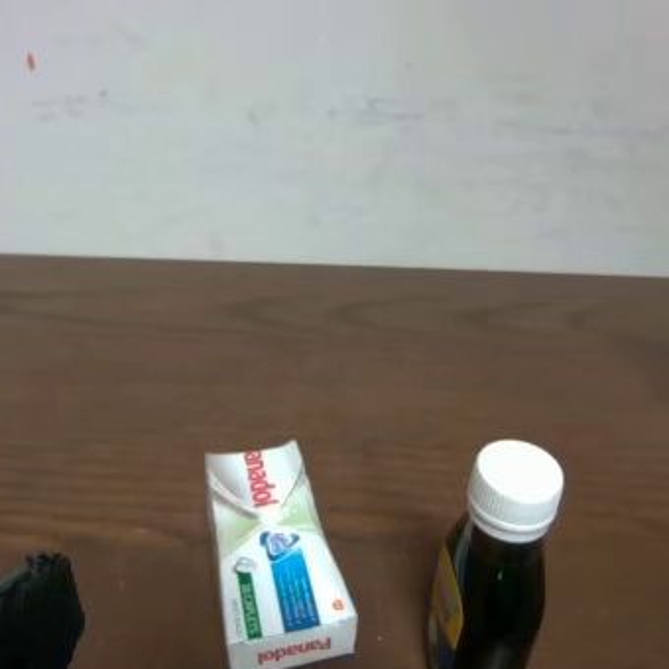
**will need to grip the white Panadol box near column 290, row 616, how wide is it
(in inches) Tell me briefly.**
Around 1.8 inches, I'd say.

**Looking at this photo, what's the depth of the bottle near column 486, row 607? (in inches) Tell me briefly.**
8.7 inches or so.

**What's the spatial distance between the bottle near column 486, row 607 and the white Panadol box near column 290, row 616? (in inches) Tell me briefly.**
Straight line: 3.1 inches.

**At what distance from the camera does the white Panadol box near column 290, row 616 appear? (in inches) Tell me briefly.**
9.8 inches from the camera.

